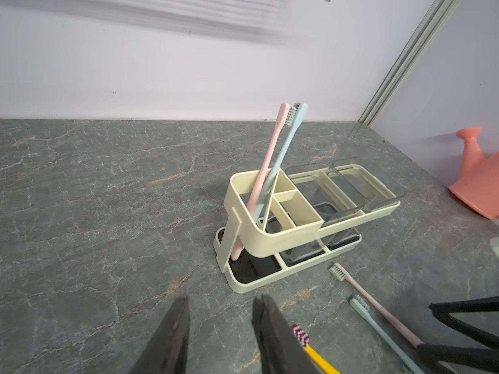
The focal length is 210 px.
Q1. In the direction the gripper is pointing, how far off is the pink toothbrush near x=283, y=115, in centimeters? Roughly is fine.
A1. I'd say 17 centimeters.

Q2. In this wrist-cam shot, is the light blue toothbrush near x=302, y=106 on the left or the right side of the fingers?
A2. Right, that's it.

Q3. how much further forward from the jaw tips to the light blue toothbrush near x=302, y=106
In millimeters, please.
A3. Roughly 174 millimeters.

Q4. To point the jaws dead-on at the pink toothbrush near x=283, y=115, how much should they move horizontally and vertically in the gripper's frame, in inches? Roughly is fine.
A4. It's 3 inches to the right and 2 inches up.

